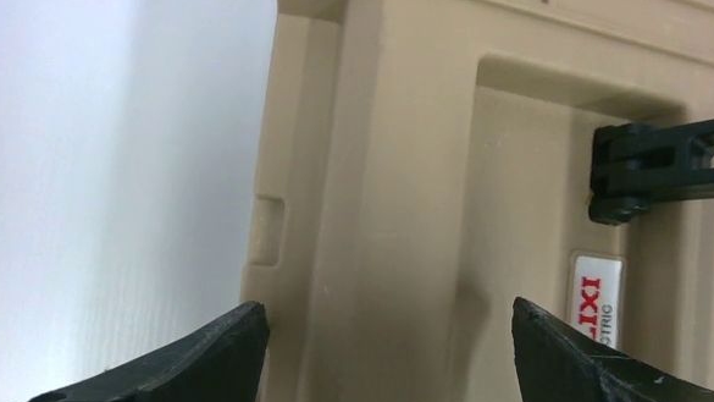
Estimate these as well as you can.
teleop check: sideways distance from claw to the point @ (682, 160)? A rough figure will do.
It comes to 9cm right.

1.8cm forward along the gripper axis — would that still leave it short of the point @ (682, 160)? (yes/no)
yes

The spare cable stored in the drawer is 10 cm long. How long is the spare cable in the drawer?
The spare cable in the drawer is 10 cm long.

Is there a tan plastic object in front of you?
Yes, there is.

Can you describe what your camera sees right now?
A tan plastic case or housing with recessed areas fills much of the view, resting against a plain pale surface on the left. A black part sticks out in the recess on the right, above a white label with red lettering. Two dark gripper fingers reach in from the bottom edge.

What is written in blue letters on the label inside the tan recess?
The large letters are red, not blue.

